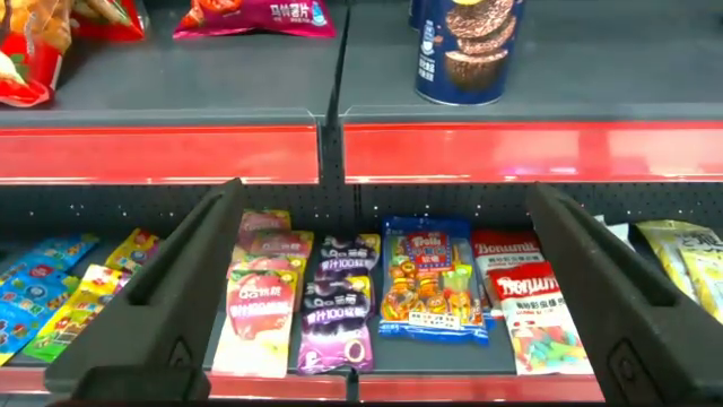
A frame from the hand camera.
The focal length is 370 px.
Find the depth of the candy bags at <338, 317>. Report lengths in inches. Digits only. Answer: 22.4
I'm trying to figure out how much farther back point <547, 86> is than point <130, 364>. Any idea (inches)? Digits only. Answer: 7.8
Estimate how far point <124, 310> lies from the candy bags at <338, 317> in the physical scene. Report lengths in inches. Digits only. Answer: 20.3
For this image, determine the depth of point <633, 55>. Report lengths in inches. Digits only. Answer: 11.9
